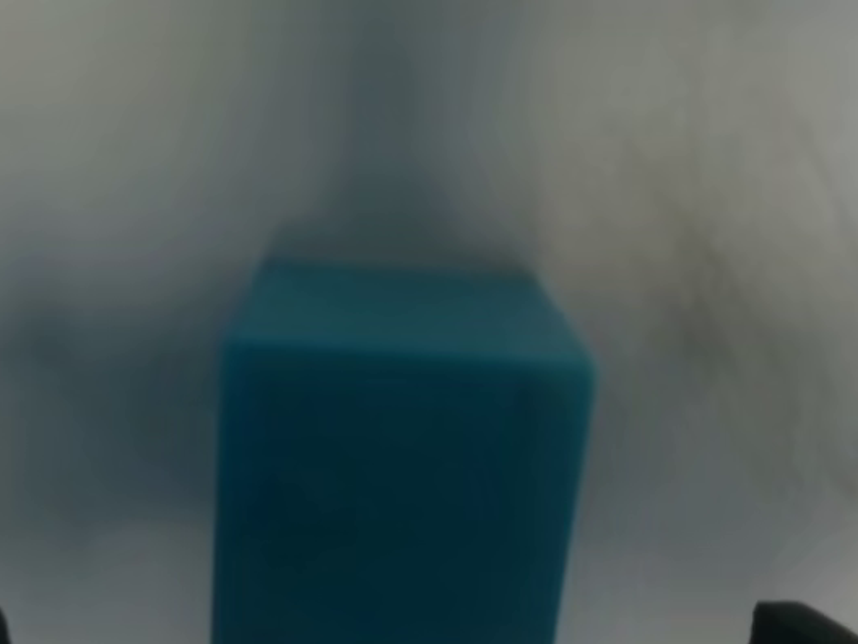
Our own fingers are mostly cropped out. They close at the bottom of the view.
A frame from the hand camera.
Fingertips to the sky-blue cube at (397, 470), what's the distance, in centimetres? 2.6 centimetres
